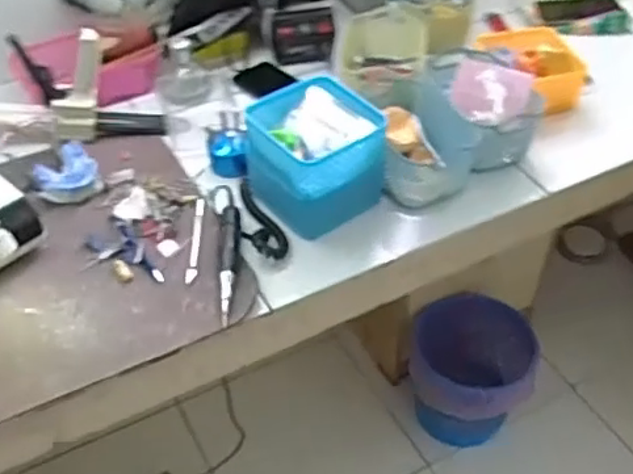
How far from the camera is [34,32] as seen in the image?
1060mm

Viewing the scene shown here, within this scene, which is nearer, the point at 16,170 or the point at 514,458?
the point at 16,170

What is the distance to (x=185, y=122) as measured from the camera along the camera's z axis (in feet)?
3.349

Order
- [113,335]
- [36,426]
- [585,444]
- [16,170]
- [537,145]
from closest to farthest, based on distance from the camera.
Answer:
[36,426] < [113,335] < [16,170] < [537,145] < [585,444]

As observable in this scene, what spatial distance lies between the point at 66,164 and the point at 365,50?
463 millimetres

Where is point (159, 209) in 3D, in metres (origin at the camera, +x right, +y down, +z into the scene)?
(-0.191, -0.033, 0.918)

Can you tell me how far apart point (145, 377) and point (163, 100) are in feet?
1.483

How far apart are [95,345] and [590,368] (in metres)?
1.362

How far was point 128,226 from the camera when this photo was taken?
901 millimetres

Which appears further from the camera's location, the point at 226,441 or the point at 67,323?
the point at 226,441

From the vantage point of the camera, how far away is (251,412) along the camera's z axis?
5.282ft

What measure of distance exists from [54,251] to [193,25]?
1.402ft

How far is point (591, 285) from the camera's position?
1.909m

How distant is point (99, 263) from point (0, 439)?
0.747ft

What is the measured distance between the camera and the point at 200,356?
2.692 feet

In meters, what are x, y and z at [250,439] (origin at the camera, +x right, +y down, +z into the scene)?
(-0.141, 0.431, 1.568)

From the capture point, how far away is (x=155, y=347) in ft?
2.574

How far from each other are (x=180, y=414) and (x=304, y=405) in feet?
0.878

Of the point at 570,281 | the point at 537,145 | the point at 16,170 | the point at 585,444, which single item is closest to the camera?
the point at 16,170

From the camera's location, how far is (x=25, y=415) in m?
0.715

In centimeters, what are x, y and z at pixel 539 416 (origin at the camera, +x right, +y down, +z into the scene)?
(49.0, 39.6, 160.2)

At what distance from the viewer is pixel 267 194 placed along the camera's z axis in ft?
3.006
